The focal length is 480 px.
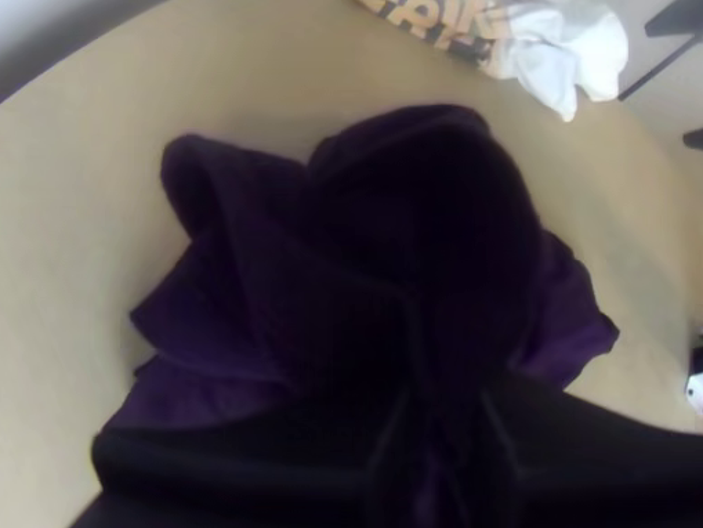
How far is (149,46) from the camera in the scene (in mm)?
348

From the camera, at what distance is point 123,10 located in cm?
53.5

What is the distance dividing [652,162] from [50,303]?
2.189 feet

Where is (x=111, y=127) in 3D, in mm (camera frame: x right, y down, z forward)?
(-185, -98, 317)

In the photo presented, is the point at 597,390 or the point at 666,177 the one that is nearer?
the point at 597,390

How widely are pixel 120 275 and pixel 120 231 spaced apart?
0.101ft

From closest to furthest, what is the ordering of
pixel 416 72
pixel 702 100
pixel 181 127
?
pixel 181 127, pixel 416 72, pixel 702 100

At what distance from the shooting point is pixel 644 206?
0.487m

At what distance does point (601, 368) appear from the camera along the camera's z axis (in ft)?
1.264

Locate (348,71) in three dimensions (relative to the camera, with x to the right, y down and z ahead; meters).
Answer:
(-0.007, -0.173, 0.406)

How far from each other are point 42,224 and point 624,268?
1.730 feet

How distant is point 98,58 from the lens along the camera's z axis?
0.330 meters

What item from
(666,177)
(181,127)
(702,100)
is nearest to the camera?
(181,127)

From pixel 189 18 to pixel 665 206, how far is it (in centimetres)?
58.2

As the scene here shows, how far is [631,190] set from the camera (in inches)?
19.27

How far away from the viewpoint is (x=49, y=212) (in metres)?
0.283

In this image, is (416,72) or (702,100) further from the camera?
(702,100)

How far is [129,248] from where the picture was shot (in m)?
0.296

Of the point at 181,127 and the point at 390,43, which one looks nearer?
the point at 181,127

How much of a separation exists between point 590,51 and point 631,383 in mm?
351

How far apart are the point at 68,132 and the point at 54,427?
20.6 centimetres

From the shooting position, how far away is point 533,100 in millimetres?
480

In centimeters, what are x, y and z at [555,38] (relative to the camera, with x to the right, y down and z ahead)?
(20.6, -23.8, 42.4)
